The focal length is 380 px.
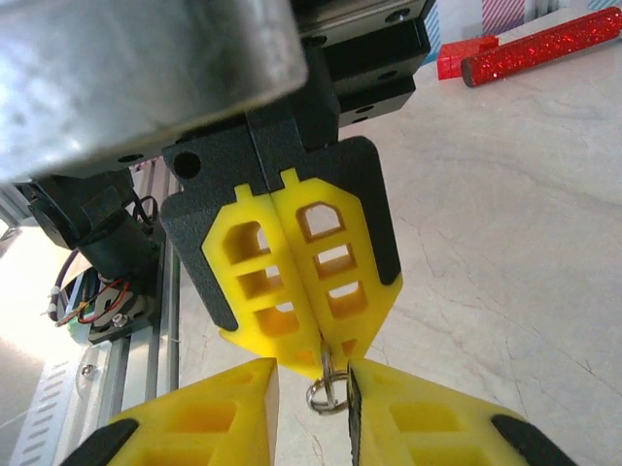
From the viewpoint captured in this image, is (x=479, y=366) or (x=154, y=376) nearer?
(x=479, y=366)

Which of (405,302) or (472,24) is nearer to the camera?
(405,302)

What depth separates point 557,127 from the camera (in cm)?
39.7

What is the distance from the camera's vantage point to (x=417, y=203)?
37.4 centimetres

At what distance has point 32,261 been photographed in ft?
1.74

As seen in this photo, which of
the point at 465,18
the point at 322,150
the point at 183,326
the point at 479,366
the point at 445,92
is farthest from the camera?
the point at 465,18

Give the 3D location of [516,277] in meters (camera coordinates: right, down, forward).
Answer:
(0.153, 0.031, 0.277)

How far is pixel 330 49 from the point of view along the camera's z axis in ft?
0.34

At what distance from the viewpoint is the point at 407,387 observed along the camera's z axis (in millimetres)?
74

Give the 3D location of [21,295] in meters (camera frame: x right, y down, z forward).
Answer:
(-0.355, 0.076, 0.472)

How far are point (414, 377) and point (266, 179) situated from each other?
53 millimetres

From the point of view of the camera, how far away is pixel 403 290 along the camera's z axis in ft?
0.98

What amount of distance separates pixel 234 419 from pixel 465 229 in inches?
12.01

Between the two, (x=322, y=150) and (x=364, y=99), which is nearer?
(x=322, y=150)

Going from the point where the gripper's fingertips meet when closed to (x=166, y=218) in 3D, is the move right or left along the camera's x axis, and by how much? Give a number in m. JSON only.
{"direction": "left", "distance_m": 0.034}

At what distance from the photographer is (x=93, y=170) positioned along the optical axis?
9.9 centimetres

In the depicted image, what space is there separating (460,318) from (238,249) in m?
0.22

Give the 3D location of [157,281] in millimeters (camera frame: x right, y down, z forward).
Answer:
(-155, 49, 396)

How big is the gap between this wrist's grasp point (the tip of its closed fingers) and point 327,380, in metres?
0.008

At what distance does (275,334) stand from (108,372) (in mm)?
294

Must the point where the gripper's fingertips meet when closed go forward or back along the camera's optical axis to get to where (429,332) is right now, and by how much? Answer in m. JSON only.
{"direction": "forward", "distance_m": 0.172}

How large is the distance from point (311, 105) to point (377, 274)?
0.145ft

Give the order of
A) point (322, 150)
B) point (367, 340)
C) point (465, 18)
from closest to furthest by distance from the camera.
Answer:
point (322, 150), point (367, 340), point (465, 18)

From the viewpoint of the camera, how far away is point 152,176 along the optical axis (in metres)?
0.64

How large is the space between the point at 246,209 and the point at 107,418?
0.943 feet

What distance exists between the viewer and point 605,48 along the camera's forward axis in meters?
0.49

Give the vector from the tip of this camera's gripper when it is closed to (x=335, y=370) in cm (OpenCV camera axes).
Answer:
(0.6, 0.2, 1.1)
